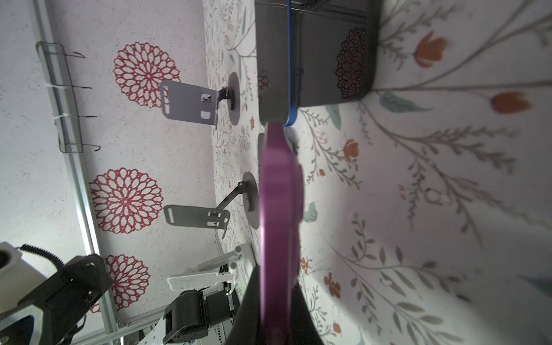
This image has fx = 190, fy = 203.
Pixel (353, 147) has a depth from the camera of 0.112 m.
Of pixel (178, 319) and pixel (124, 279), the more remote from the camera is pixel (124, 279).
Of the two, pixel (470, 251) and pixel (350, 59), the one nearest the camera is pixel (470, 251).
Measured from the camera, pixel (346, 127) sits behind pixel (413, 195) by 0.031 m.
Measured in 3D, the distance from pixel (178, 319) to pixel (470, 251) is 0.529 m.
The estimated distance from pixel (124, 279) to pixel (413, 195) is 0.892 m.
